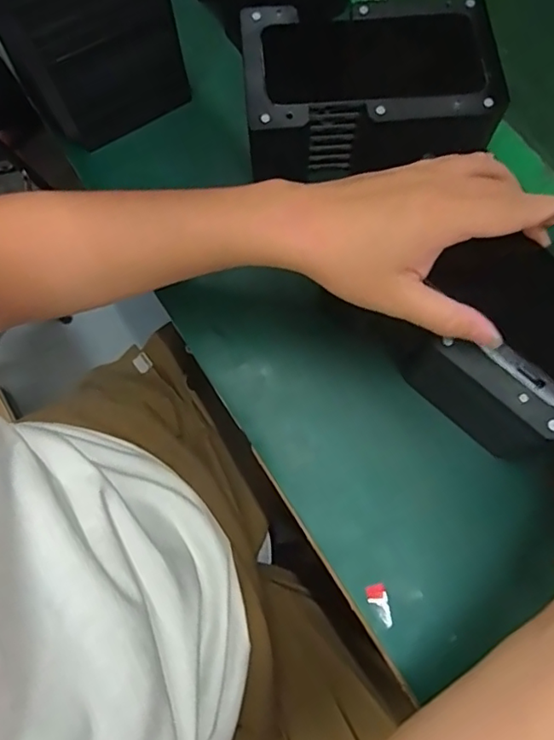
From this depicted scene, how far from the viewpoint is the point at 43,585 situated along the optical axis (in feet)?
0.87

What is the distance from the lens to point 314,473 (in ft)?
1.31

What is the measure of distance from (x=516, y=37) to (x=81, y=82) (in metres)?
0.41

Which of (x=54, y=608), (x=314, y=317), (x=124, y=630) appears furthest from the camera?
(x=314, y=317)

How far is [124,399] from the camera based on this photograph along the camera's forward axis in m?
0.56

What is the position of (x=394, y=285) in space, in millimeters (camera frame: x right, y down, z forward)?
(67, -48, 309)

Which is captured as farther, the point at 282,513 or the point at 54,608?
the point at 282,513

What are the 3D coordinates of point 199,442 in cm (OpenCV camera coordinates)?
(-7.8, 7.2, 56.3)

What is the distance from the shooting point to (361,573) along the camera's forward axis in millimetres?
379

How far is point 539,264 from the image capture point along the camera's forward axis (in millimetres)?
504

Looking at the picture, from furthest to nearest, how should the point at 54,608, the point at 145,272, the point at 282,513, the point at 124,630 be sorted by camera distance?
the point at 282,513 → the point at 145,272 → the point at 124,630 → the point at 54,608

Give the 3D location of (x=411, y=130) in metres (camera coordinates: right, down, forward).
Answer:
(0.100, -0.178, 0.399)

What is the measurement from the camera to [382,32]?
409 millimetres

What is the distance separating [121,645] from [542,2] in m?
0.69

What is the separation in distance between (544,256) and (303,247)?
0.31 m

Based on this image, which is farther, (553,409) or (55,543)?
(553,409)

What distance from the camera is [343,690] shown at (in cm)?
54.4

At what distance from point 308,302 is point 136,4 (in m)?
0.24

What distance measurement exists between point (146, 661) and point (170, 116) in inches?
16.71

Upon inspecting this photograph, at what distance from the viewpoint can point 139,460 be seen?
1.539 feet

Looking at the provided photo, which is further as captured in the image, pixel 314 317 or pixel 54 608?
pixel 314 317

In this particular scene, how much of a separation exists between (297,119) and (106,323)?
1.00 meters

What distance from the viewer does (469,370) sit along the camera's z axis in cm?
33.3
